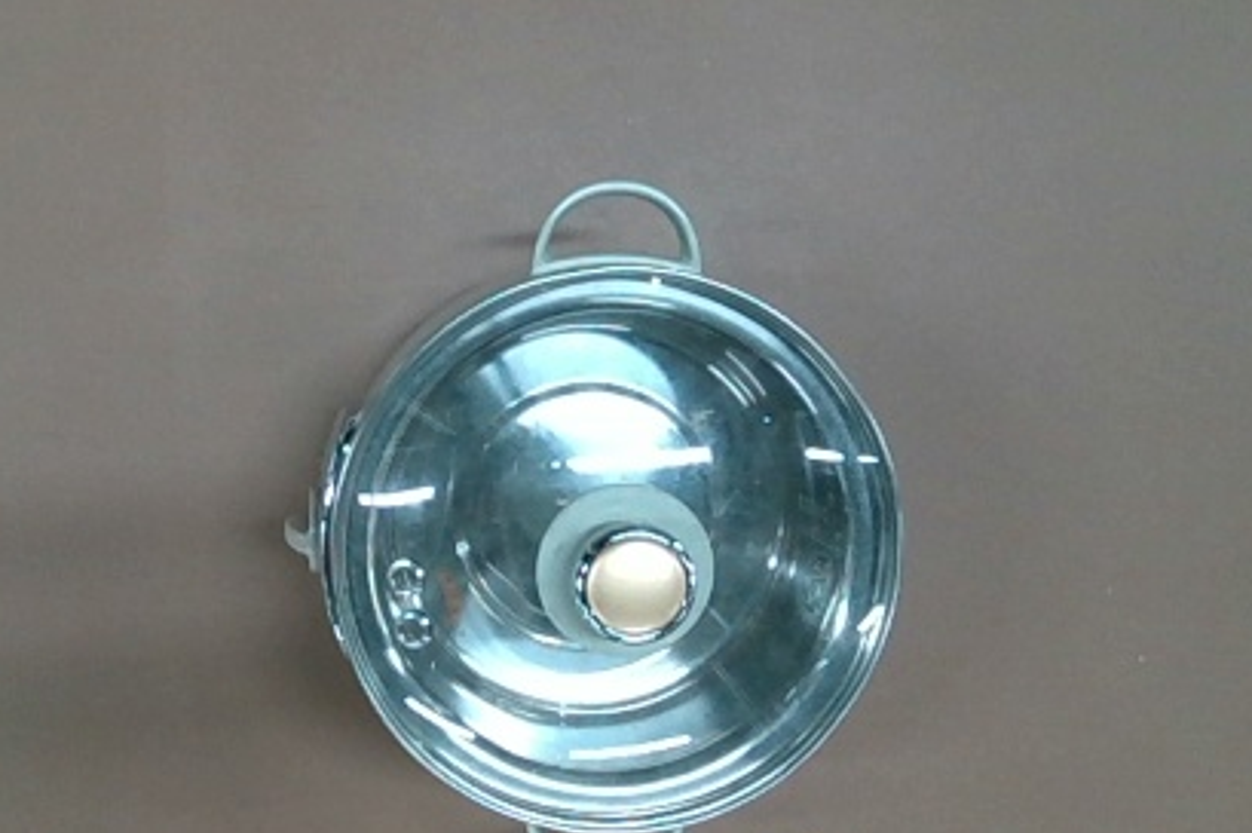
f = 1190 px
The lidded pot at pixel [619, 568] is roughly 0.243m across.
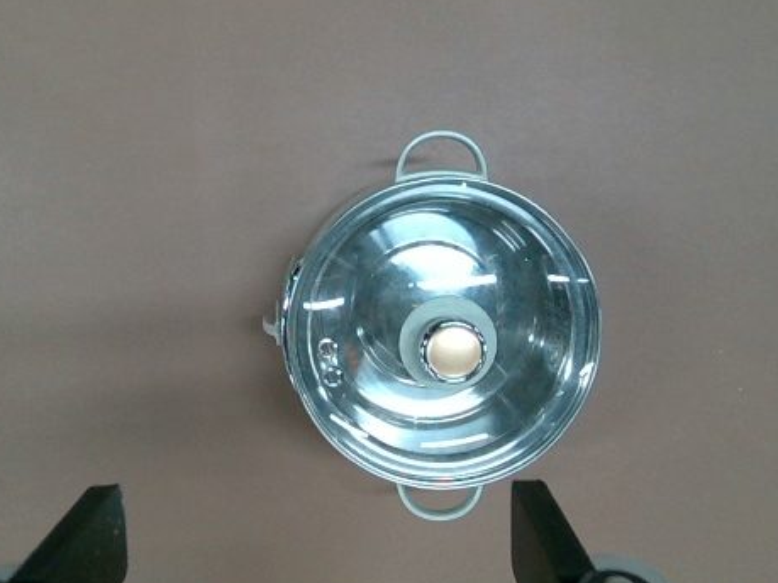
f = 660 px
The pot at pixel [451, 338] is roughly 0.242m across.
